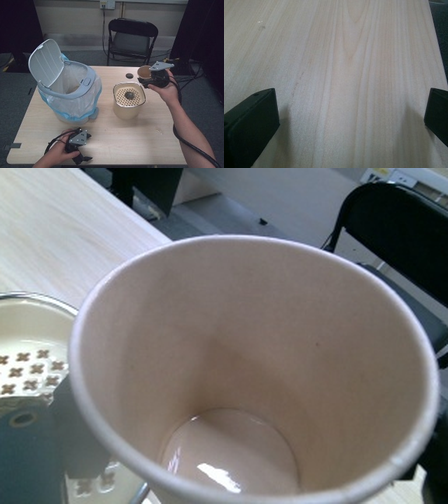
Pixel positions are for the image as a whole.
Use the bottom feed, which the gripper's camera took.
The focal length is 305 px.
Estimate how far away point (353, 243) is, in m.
1.32
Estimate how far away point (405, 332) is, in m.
0.07
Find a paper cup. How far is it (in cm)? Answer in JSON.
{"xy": [254, 371], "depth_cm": 14.8}
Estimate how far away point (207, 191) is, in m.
2.04
